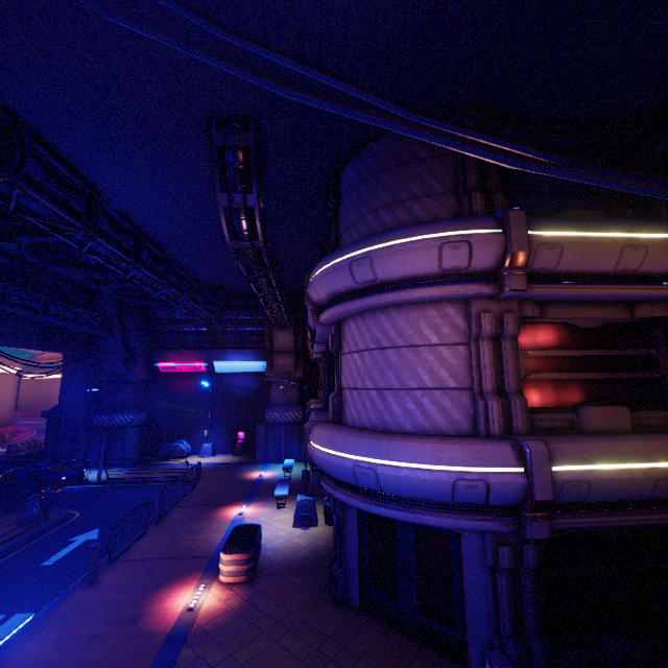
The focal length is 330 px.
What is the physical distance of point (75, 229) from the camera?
28.9 ft

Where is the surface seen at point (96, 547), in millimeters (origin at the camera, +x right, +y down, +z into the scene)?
(-7204, 6476, 10133)

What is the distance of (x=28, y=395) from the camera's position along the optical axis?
220ft

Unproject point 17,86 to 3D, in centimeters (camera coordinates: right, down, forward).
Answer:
(-727, -569, 766)

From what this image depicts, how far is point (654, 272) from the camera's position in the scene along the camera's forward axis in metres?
7.40

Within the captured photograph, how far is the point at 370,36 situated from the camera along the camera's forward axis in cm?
665

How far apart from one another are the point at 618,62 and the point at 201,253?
1671cm

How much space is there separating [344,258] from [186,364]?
24.5 metres

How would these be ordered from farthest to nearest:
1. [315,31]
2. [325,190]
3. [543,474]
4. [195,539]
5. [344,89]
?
[195,539] → [325,190] → [315,31] → [543,474] → [344,89]

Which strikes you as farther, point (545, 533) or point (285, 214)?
point (285, 214)

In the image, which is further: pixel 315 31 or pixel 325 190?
pixel 325 190

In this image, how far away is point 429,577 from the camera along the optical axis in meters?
7.68

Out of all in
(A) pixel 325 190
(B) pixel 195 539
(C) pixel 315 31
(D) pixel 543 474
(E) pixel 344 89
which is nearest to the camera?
(E) pixel 344 89

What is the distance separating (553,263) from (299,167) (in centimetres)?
780

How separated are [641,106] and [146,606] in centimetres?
1831

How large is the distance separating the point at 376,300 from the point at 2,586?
14.3 metres

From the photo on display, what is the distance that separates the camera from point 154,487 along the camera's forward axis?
19953mm

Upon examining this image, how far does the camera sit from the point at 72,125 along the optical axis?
8844mm

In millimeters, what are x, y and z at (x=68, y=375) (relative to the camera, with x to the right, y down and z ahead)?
(-21859, 3393, 27484)

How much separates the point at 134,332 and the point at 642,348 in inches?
1127

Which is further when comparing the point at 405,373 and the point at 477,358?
the point at 405,373

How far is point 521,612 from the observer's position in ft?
22.0

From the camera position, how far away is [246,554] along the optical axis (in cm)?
1002
